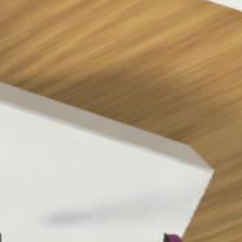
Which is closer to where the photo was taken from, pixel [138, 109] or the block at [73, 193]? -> Looks like the block at [73, 193].
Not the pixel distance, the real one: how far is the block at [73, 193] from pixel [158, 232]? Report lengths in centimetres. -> Just about 2.9 cm.
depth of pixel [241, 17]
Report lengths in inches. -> About 4.6 in.
